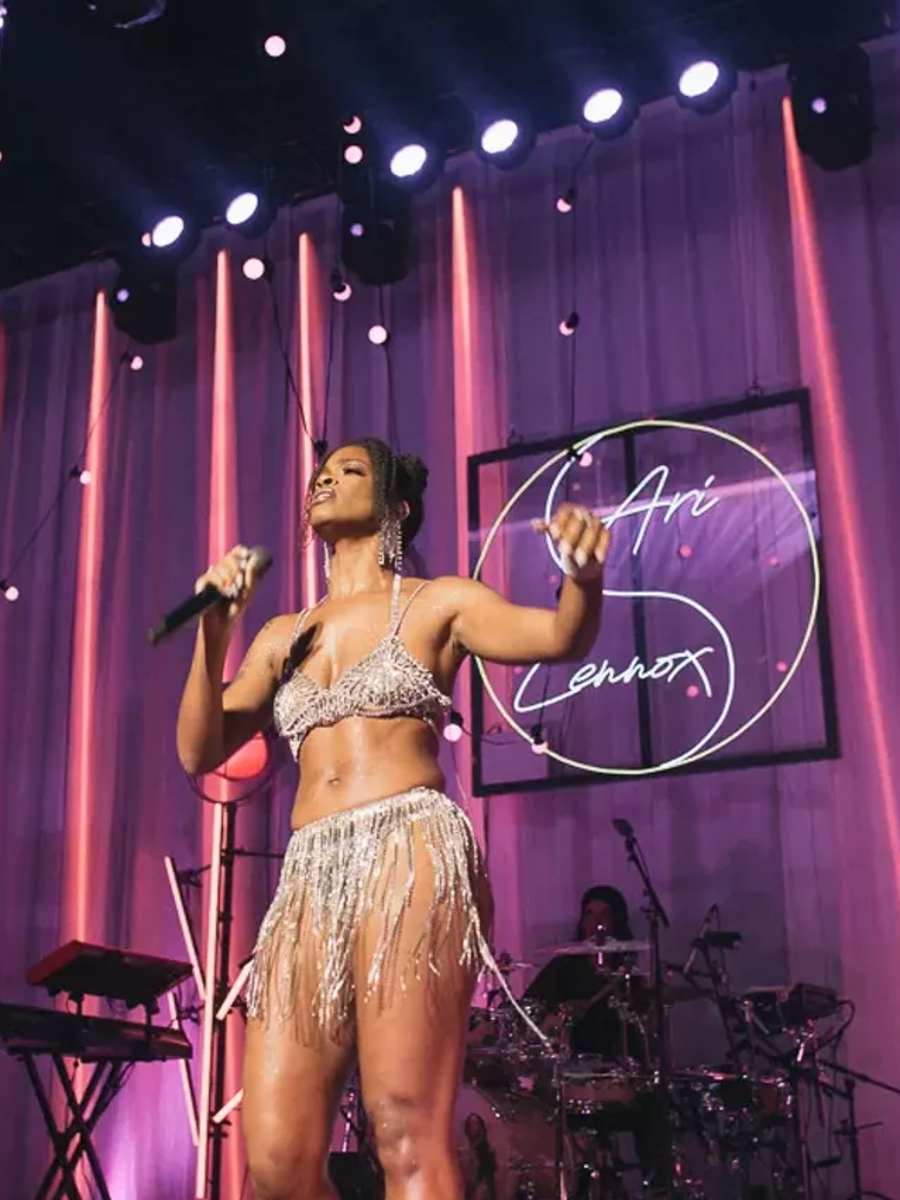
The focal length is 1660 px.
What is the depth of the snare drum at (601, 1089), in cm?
515.2
